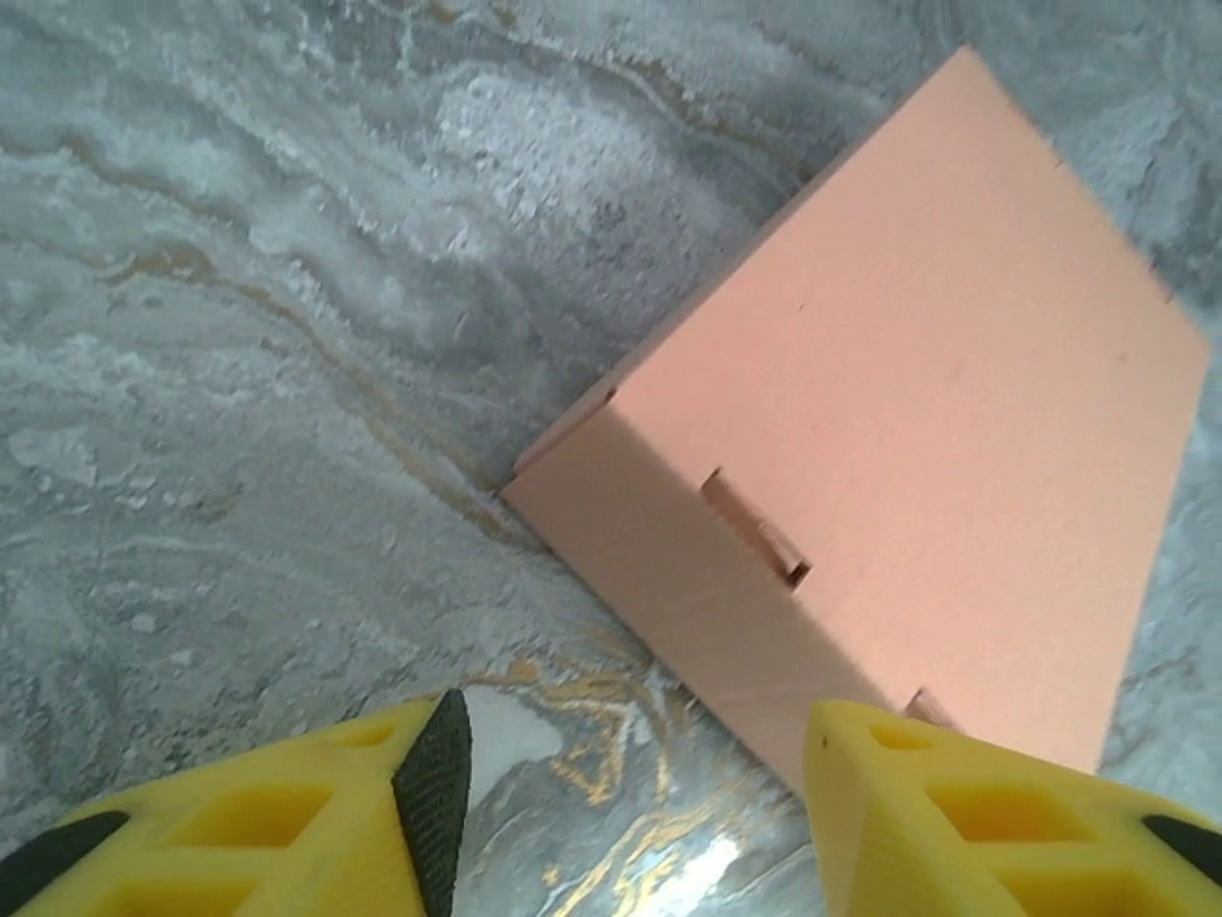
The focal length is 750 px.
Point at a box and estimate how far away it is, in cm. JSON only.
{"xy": [875, 478], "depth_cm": 11.8}
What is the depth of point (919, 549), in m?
0.118
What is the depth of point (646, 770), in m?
0.136
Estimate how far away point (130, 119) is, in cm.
11.8
